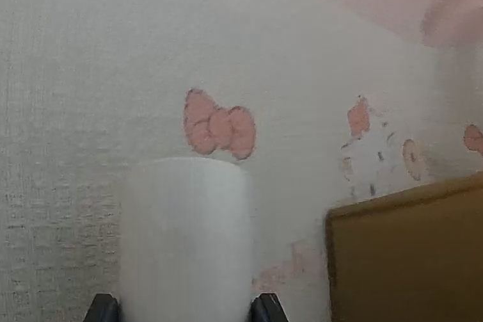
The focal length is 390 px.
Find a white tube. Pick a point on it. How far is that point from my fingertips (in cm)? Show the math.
Where the fingertips would meet: pixel (191, 307), depth ≈ 13.1 cm
White tube: pixel (186, 212), depth ≈ 10.6 cm
Ahead = object depth - fingertip depth = 10.6 - 13.1 = -2.5 cm
Right of the fingertips ≈ -0.1 cm
Down from the fingertips ≈ -3.3 cm
Total distance = √(ahead² + right² + down²) = √((-2.5)² + (-0.1)² + (-3.3)²) = 4.1 cm
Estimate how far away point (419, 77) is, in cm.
43.8
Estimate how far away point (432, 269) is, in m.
0.203
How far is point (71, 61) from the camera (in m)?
0.163
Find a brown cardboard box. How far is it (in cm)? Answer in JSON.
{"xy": [428, 262], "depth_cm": 20.6}
